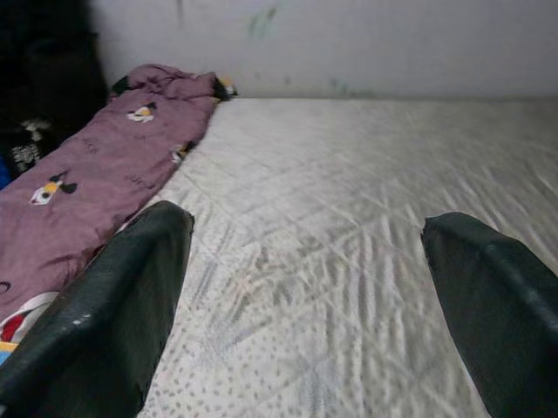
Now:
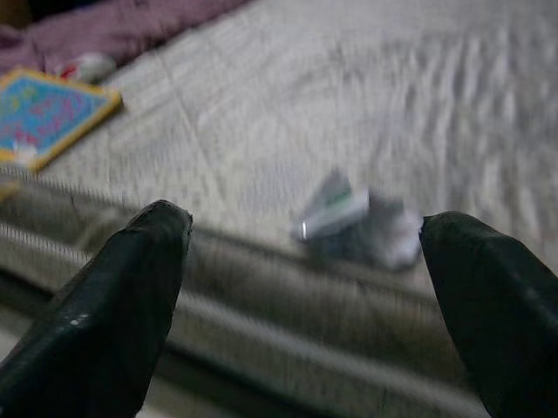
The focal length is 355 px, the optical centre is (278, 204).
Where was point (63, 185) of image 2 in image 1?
out of view
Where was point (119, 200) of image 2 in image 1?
out of view
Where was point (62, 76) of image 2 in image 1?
[4, 332]
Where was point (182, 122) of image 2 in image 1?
hidden
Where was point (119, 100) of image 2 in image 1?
hidden
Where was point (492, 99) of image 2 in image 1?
[389, 323]
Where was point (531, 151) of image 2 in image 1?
[422, 394]
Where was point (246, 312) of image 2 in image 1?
out of view
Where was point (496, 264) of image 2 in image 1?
on the gripper
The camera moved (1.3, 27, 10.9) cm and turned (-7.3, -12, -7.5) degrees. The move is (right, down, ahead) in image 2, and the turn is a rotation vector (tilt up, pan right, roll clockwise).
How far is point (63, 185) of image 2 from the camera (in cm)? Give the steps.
Same point in image 1: out of view, so can't triangulate
Estimated depth ≈ 36.5 cm
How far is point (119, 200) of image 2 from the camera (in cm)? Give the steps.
Same point in image 1: out of view, so can't triangulate
Estimated depth ≈ 33.7 cm
